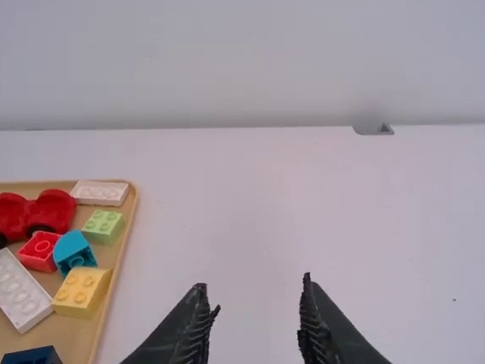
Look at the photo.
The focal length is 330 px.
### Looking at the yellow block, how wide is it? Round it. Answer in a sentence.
The real-world width of the yellow block is close to 4 cm.

